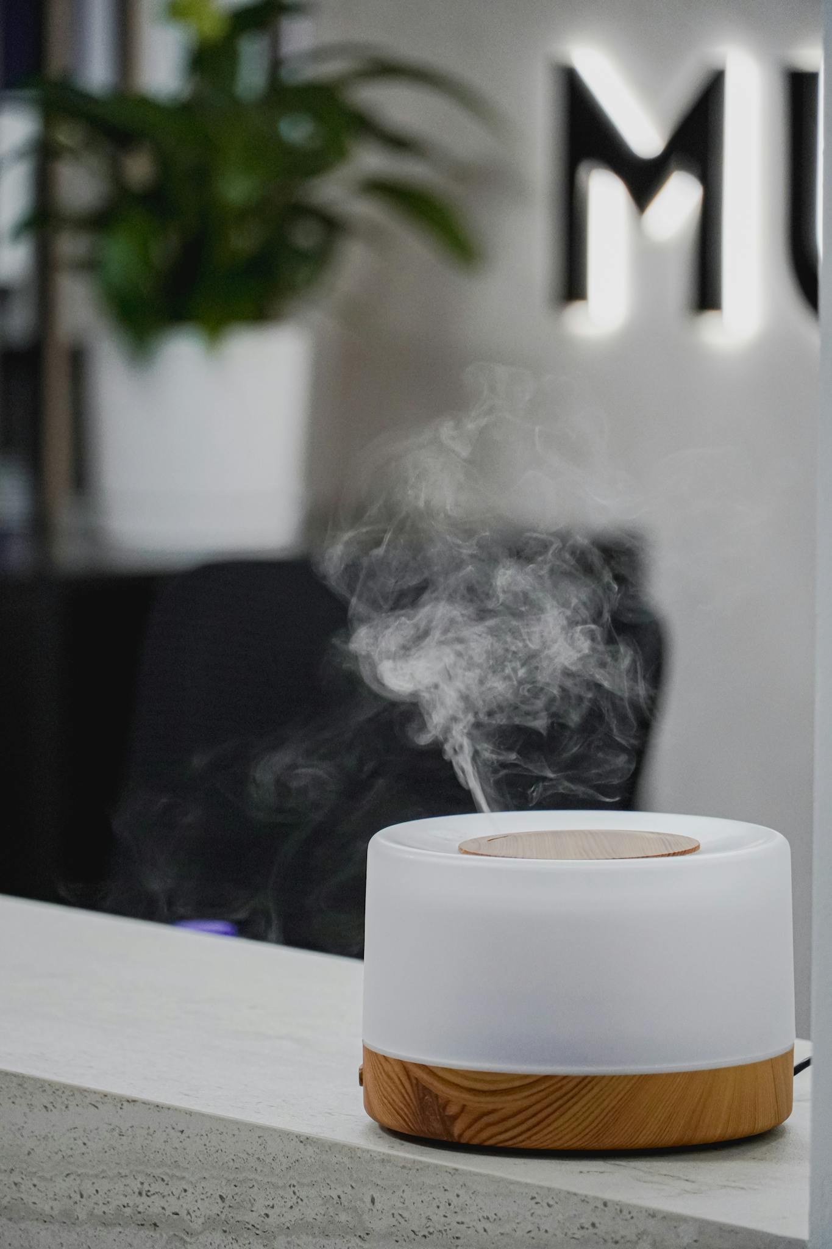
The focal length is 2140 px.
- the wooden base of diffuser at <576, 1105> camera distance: 81.3 cm.
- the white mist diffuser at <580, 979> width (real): 16.1 cm.
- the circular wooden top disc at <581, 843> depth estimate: 85.3 cm.
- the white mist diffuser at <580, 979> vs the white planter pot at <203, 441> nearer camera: The white mist diffuser.
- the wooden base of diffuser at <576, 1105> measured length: 16.2 cm.
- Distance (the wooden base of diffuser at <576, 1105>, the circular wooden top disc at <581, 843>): 10.4 cm.
